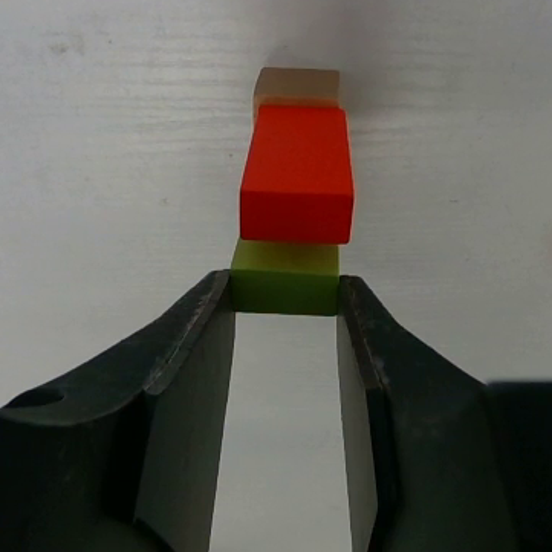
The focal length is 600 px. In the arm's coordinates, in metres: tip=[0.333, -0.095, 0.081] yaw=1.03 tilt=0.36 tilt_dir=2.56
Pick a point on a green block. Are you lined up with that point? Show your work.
Green block: at (285, 276)
Spot straight below the gripper: (286, 286)
Gap right in the picture ≈ 0.000 m
Gap up in the picture ≈ 0.010 m
Picture right, in the arm's axes = (cos(yaw), sin(yaw)) = (cos(1.03), sin(1.03)) = (0.515, 0.857)
Picture up, in the arm's axes = (-sin(yaw), cos(yaw)) = (-0.857, 0.515)
Move = gap right × picture right + gap up × picture up = 0.000 × (0.515, 0.857) + 0.010 × (-0.857, 0.515) = (-0.009, 0.005) m
New position = tip + move = (0.333, -0.095) + (-0.009, 0.005) = (0.324, -0.090) m
Distance to move = √((-0.009)² + 0.005²) = 0.010 m
Lined up (within 0.02 m)? 0.010 < 0.02, so yes
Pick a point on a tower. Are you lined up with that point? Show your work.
Tower: at (297, 173)
Spot straight below the gripper: (286, 286)
Gap right in the picture ≈ 0.003 m
Gap up in the picture ≈ 0.032 m
Picture right, in the arm's axes = (cos(yaw), sin(yaw)) = (cos(1.03), sin(1.03)) = (0.515, 0.857)
Picture up, in the arm's axes = (-sin(yaw), cos(yaw)) = (-0.857, 0.515)
Move = gap right × picture right + gap up × picture up = 0.003 × (0.515, 0.857) + 0.032 × (-0.857, 0.515) = (-0.026, 0.019) m
New position = tip + move = (0.333, -0.095) + (-0.026, 0.019) = (0.307, -0.076) m
Distance to move = √((-0.026)² + 0.019²) = 0.032 m
Lined up (within 0.02 m)? 0.032 ≥ 0.02, so no
